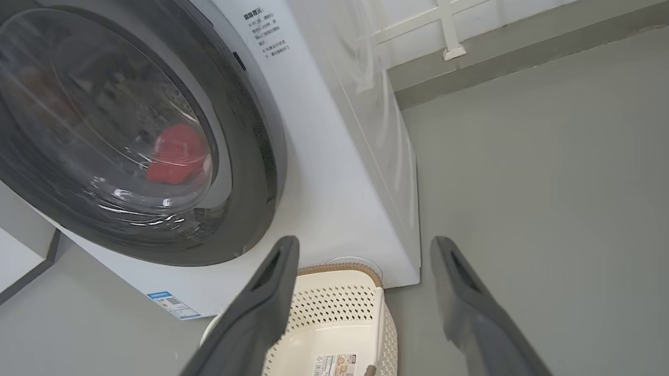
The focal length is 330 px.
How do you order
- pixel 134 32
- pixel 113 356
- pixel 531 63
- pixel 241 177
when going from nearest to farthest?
pixel 134 32
pixel 241 177
pixel 113 356
pixel 531 63

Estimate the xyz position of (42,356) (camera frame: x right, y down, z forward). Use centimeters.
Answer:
(-92.8, 53.4, 101.4)

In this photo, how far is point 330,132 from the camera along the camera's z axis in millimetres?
420

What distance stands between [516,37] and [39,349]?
1914 millimetres

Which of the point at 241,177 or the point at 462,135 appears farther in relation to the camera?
the point at 462,135

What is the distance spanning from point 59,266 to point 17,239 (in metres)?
0.227

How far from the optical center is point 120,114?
0.593 metres

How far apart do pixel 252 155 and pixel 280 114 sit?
62 mm

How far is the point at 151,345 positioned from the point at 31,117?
0.600 m

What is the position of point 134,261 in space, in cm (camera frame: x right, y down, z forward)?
(-40.3, 14.7, 66.8)

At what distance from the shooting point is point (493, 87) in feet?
3.586

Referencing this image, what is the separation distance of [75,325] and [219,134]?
1.110 m

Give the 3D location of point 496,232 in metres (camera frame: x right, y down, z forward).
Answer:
(0.320, 0.089, 0.636)

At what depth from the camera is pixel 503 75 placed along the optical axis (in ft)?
3.663

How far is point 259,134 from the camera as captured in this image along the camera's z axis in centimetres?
37.9

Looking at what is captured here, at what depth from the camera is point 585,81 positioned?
2.938ft

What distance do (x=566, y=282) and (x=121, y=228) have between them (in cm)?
73.6

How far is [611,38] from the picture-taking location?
98.7 centimetres

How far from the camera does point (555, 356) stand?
42.5 centimetres

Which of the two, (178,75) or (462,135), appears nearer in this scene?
(178,75)

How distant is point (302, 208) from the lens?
508mm

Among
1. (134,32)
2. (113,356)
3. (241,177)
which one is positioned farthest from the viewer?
(113,356)

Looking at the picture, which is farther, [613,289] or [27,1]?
[613,289]
